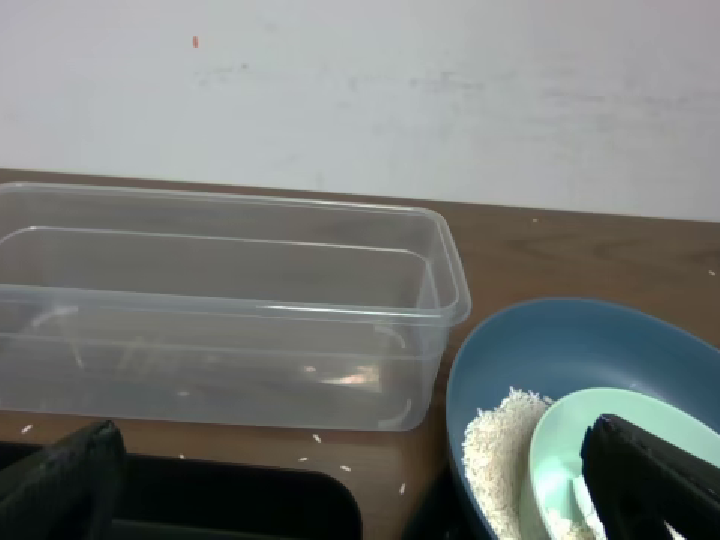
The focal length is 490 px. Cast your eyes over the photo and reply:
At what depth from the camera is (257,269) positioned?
14.75 inches

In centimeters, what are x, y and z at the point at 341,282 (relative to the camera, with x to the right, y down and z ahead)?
(-1.5, 1.0, 37.9)

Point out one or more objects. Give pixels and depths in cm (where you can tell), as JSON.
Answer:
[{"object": "clear tub", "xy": [173, 300]}, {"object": "pale-green bowl", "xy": [560, 438], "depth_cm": 26.4}, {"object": "blue dish", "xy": [623, 353], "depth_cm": 30.9}]

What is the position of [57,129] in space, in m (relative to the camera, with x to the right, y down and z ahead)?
(-0.364, -0.169, 0.579)

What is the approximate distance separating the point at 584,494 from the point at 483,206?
41.7cm

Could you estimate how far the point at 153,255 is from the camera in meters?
0.368

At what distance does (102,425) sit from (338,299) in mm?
300

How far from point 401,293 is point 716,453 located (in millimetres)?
214

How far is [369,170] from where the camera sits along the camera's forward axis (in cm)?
59.6

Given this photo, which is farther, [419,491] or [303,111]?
[303,111]

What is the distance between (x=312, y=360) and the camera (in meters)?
0.263

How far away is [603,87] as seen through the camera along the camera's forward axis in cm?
54.1

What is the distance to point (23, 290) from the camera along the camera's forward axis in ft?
0.755

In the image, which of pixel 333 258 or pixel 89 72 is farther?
pixel 89 72

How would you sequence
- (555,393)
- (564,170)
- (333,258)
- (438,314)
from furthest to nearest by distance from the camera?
1. (564,170)
2. (333,258)
3. (555,393)
4. (438,314)

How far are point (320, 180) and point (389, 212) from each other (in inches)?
10.76

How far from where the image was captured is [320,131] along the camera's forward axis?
0.572 metres

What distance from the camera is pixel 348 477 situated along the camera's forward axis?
272mm
